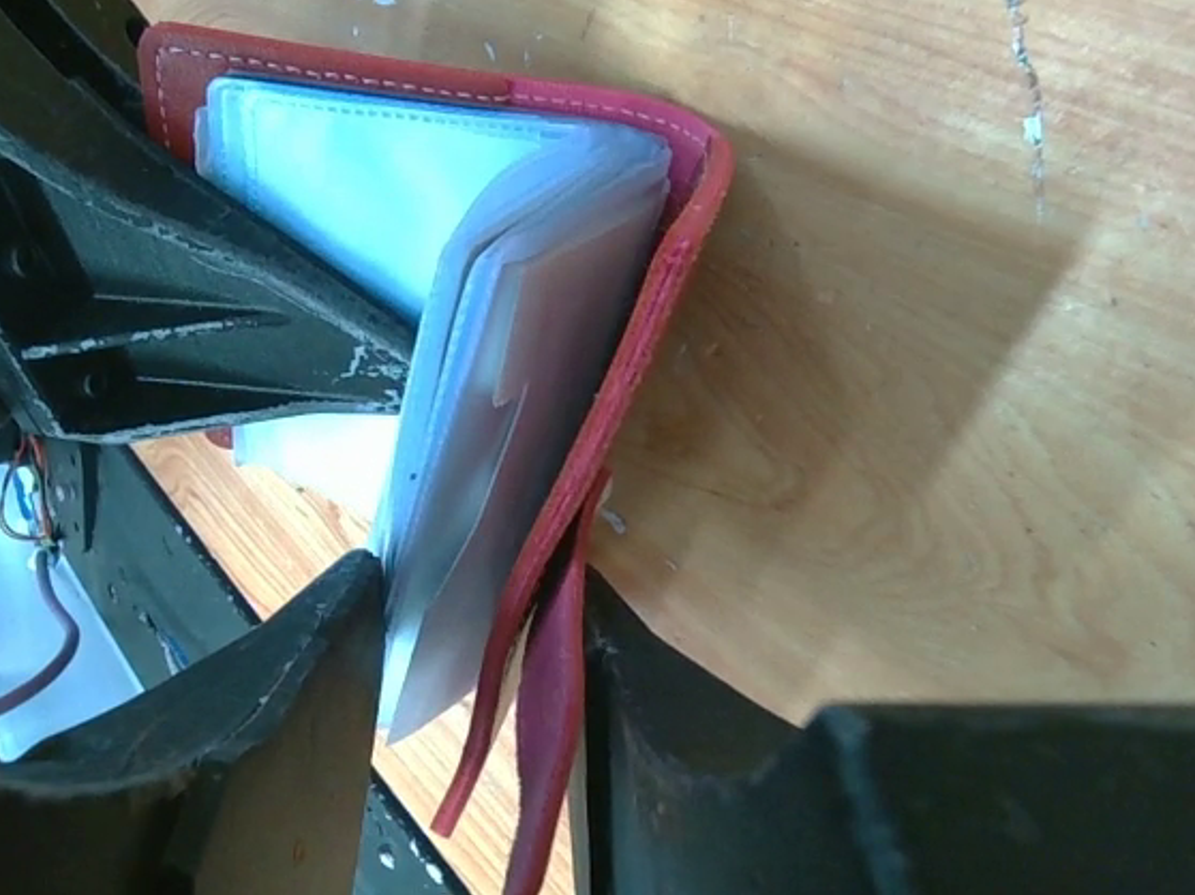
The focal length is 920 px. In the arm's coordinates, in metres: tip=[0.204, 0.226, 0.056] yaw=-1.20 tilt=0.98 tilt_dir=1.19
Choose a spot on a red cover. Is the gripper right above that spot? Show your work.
Red cover: pixel (189, 54)
Where the gripper would land: (643, 512)
Offset right in the image ≈ -0.036 m
Offset up in the image ≈ 0.081 m
Image right, in the arm's axes = (cos(yaw), sin(yaw)) = (cos(-1.20), sin(-1.20)) = (0.362, -0.932)
Image up, in the arm's axes = (-sin(yaw), cos(yaw)) = (0.932, 0.362)
Move = offset right × image right + offset up × image up = -0.036 × (0.362, -0.932) + 0.081 × (0.932, 0.362) = (0.062, 0.063) m
Goal = tip + move = (0.204, 0.226) + (0.062, 0.063) = (0.266, 0.289) m
Length of the move = √(0.062² + 0.063²) = 0.088 m
Lined up (within 0.02 m)? 0.088 ≥ 0.02, so no
